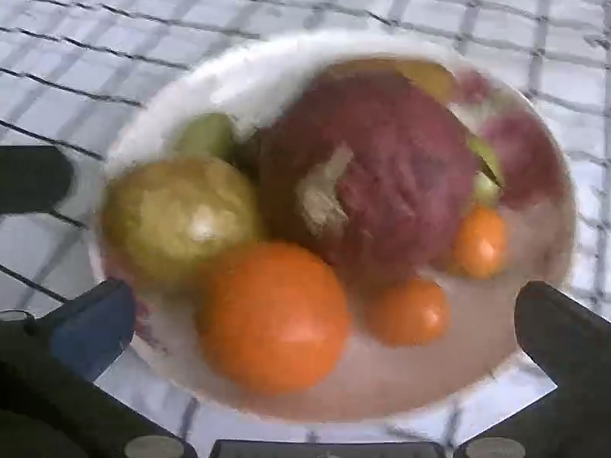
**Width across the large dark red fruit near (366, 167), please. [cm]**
7.1 centimetres

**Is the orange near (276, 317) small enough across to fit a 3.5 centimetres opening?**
No

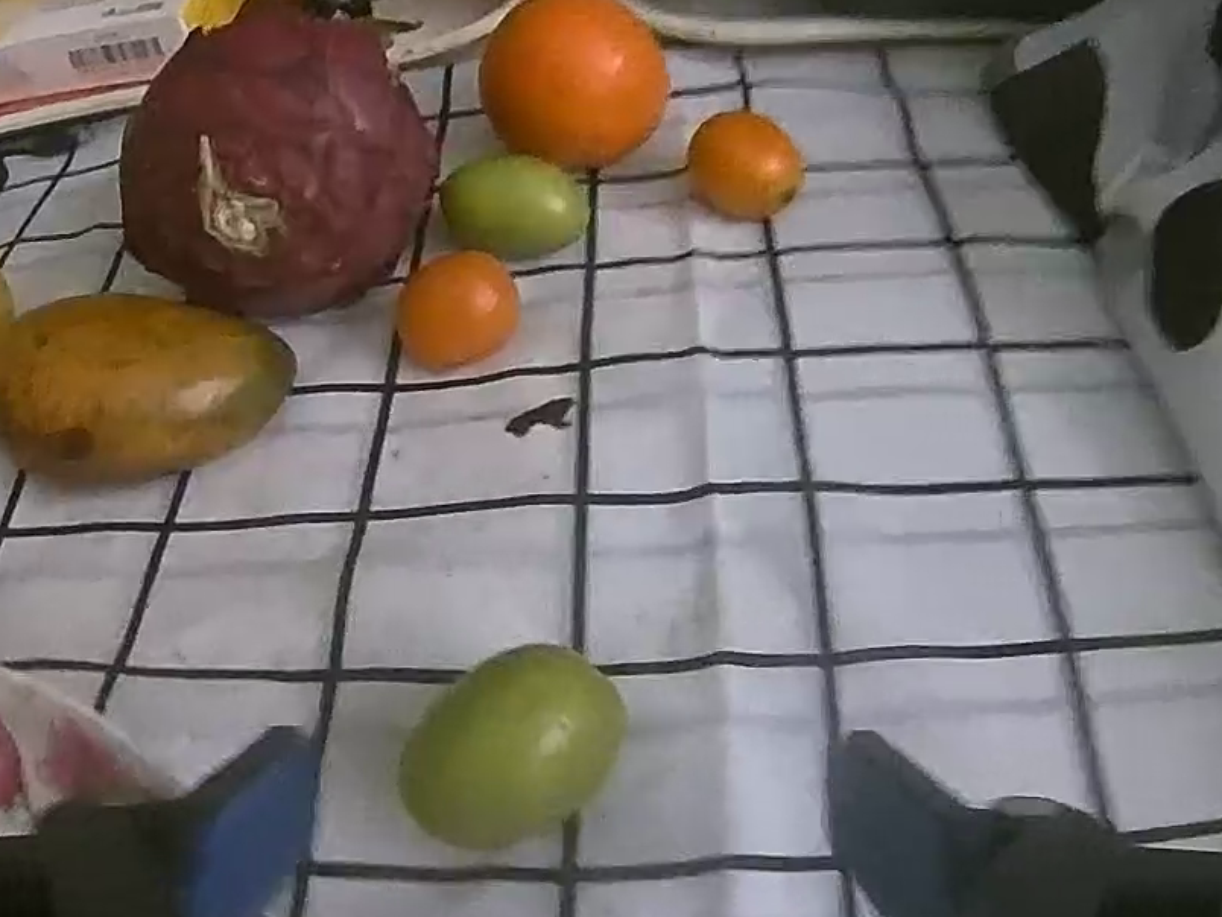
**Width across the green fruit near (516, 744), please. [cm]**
3.9 centimetres

